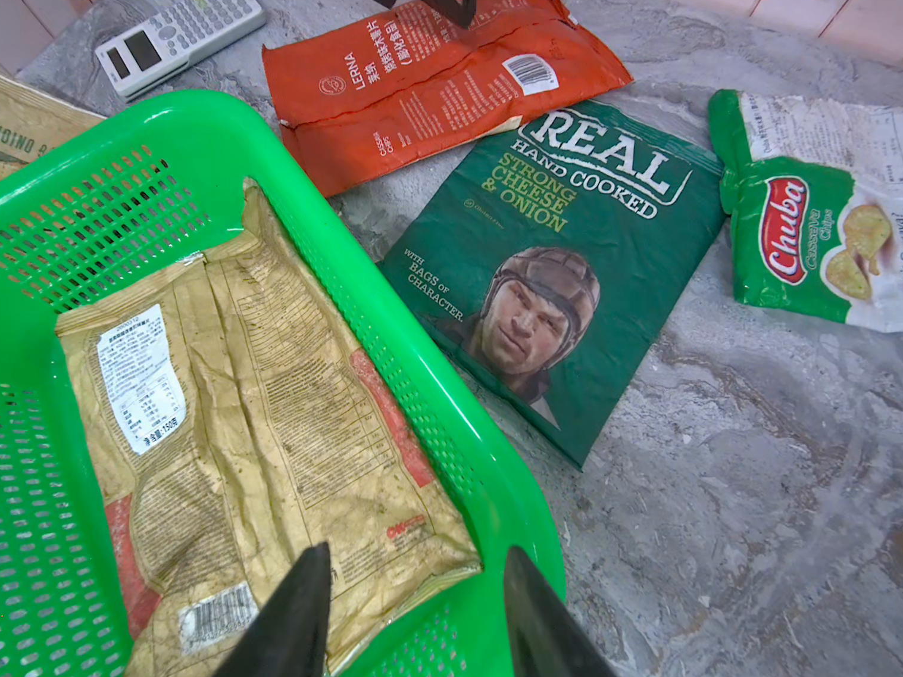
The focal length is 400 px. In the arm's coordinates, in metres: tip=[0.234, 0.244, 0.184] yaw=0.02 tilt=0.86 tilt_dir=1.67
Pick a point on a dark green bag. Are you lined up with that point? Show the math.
Dark green bag: pixel (544, 261)
Spot straight below the gripper: (441, 539)
Gap right in the image ≈ 0.078 m
Gap up in the image ≈ 0.174 m
Image right, in the arm's axes = (cos(yaw), sin(yaw)) = (cos(0.02), sin(0.02)) = (1.000, 0.020)
Image up, in the arm's axes = (-sin(yaw), cos(yaw)) = (-0.020, 1.000)
Move = gap right × image right + gap up × image up = 0.078 × (1.000, 0.020) + 0.174 × (-0.020, 1.000) = (0.075, 0.176) m
Target = tip + move = (0.234, 0.244) + (0.075, 0.176) = (0.309, 0.420) m
Length of the move = √(0.075² + 0.176²) = 0.191 m
Lined up (within 0.02 m)? 0.191 ≥ 0.02, so no
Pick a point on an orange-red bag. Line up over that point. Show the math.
Orange-red bag: pixel (397, 87)
Spot straight below the gripper: (441, 539)
Gap right in the image ≈ -0.037 m
Gap up in the image ≈ 0.352 m
Image right, in the arm's axes = (cos(yaw), sin(yaw)) = (cos(0.02), sin(0.02)) = (1.000, 0.020)
Image up, in the arm's axes = (-sin(yaw), cos(yaw)) = (-0.020, 1.000)
Move = gap right × image right + gap up × image up = -0.037 × (1.000, 0.020) + 0.352 × (-0.020, 1.000) = (-0.044, 0.351) m
Target = tip + move = (0.234, 0.244) + (-0.044, 0.351) = (0.190, 0.595) m
Length of the move = √((-0.044)² + 0.351²) = 0.354 m
Already lined up (within 0.02 m)? 0.354 ≥ 0.02, so no
